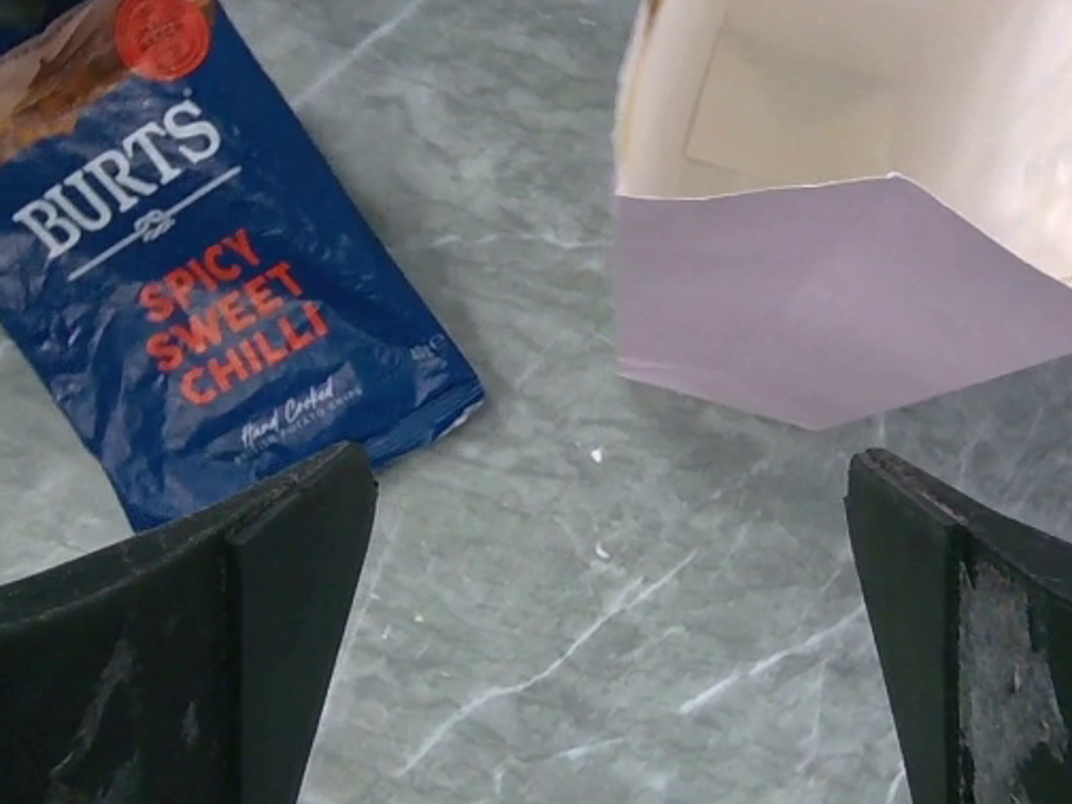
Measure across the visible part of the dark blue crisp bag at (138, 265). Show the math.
Physical span ≈ 12.6 cm
Edges: (19, 344), (315, 149)
Apparent span = √((315 − 19)² + (344 − 149)²) = 354 px
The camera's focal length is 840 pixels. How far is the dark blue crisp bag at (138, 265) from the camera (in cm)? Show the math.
Distance = focal length × physical span / apparent span = 840 × 12.6 / 354 = 29.9 cm
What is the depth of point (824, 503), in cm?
31.8
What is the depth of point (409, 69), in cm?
33.2
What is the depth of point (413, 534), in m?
0.309
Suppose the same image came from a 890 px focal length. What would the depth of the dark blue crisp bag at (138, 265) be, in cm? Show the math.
Distance = focal length × physical span / apparent span = 890 × 12.6 / 354 = 31.7 cm
